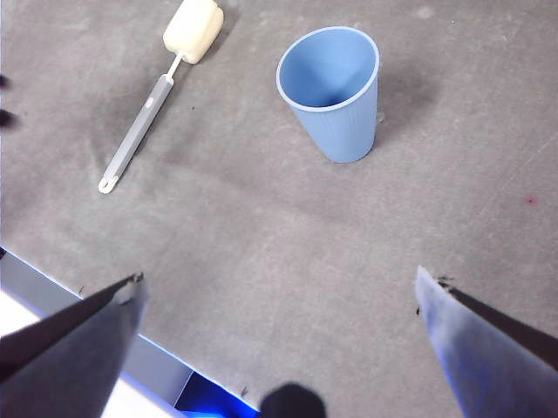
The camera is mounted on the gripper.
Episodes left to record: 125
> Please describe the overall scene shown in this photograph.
A blue, open-topped cup-shaped container stands on a worn grey surface, with a tool that has a pale head and a grey handle lying to its left. Blurred, dark gripper parts intrude at the lower left and lower right edges. A pale, light-coloured edge and a patch of vivid blue are visible towards the bottom left.
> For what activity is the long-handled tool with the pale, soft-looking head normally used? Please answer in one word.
Cleaning
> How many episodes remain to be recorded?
125 episodes
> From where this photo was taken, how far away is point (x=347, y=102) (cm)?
29.6
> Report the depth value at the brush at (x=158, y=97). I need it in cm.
49.7
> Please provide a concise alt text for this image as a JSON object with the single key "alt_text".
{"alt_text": "A robot gripper's view of a blue container and a pale-headed cleaning tool on a grey surface."}
